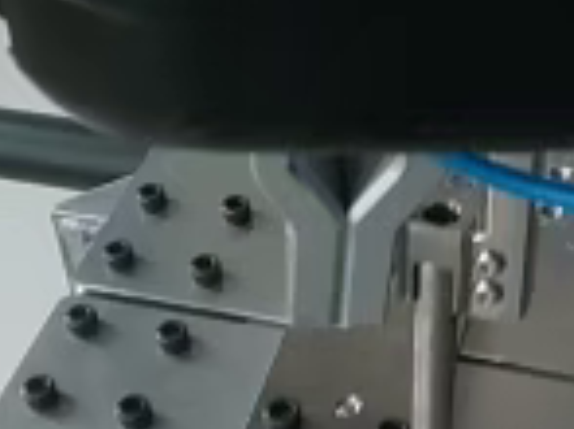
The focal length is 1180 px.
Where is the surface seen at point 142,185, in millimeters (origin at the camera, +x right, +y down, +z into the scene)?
(-50, -10, 408)

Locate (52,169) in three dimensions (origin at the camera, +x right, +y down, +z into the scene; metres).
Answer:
(-0.096, -0.018, 0.484)

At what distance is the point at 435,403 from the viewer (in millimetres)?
235

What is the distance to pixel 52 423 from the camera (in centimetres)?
33.5

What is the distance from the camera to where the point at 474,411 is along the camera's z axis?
329 mm

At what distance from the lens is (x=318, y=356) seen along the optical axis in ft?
1.119

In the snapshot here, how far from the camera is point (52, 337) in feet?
1.181

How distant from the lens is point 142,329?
0.360 meters

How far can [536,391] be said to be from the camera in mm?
333

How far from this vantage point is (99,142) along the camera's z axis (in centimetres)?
48.0

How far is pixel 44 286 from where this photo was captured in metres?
1.401
